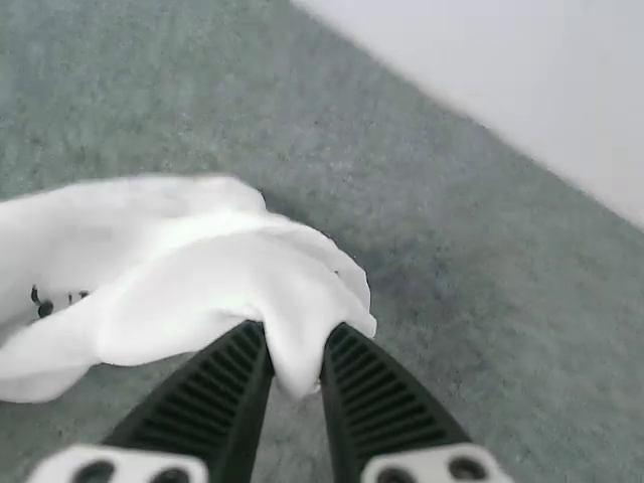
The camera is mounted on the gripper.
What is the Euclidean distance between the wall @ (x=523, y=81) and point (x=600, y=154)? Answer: 0.101 m.
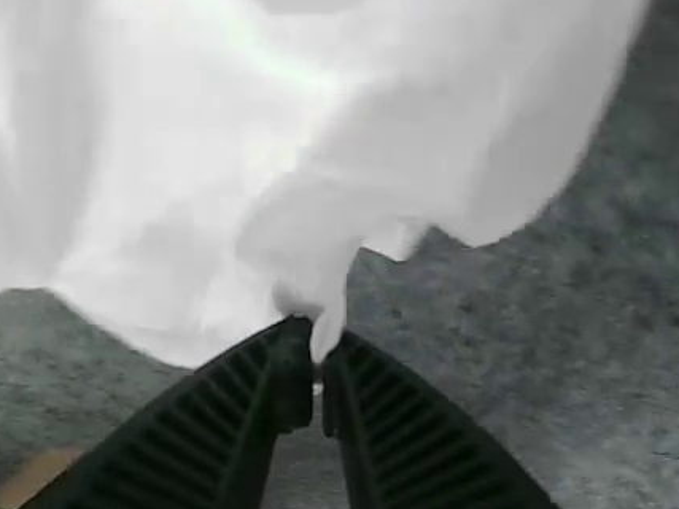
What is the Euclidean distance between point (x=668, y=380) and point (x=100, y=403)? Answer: 0.175 m.
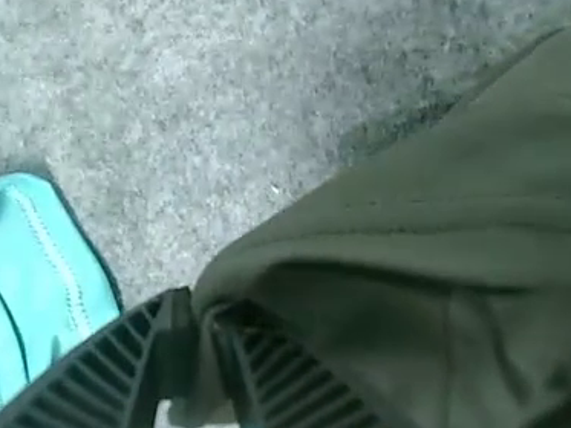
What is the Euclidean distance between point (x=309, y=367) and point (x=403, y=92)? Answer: 0.119 m.
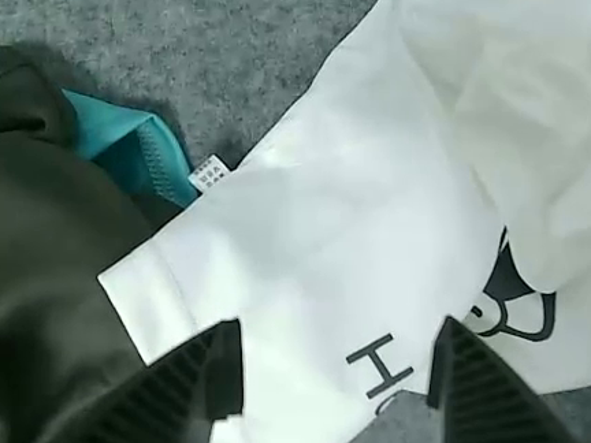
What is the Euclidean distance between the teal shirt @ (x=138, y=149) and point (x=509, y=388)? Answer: 0.162 m.
